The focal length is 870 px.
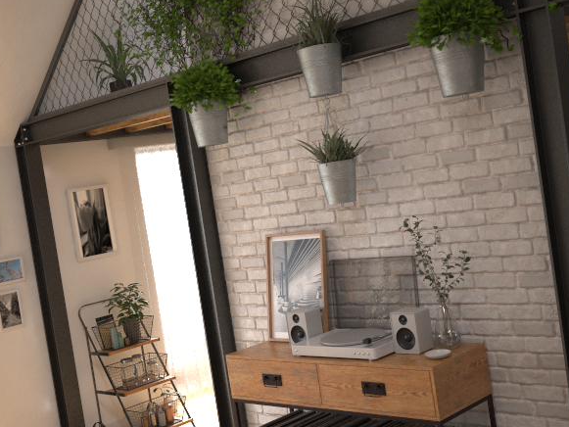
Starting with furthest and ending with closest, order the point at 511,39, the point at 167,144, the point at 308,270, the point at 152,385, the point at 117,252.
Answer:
1. the point at 167,144
2. the point at 117,252
3. the point at 152,385
4. the point at 308,270
5. the point at 511,39

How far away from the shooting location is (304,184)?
15.1ft

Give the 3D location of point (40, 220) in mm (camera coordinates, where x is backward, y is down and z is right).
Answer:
(-6298, 54, -1801)

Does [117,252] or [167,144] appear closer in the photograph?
[117,252]

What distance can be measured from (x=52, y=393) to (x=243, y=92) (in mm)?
3018

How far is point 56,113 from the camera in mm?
6011

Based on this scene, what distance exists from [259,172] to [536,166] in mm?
1614

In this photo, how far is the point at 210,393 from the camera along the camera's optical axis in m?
7.46

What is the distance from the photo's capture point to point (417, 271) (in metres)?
4.04

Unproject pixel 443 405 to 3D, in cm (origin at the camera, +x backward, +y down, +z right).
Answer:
(-370, 81, 66)

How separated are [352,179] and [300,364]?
919 mm

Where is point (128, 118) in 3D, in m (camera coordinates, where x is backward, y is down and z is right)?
(-5.41, -0.60, -0.98)

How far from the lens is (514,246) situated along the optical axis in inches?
152

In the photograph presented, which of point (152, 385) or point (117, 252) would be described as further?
point (117, 252)

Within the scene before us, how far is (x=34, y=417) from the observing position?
6323 mm

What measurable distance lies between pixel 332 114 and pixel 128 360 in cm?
298

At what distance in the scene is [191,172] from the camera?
5137 mm

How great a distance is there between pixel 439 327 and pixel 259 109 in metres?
1.59

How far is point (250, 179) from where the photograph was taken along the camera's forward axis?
16.0ft

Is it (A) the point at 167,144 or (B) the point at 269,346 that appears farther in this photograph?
(A) the point at 167,144

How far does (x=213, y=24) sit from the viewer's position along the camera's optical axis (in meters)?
4.90

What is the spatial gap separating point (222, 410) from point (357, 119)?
6.60ft

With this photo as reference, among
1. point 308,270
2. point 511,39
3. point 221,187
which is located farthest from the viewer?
point 221,187
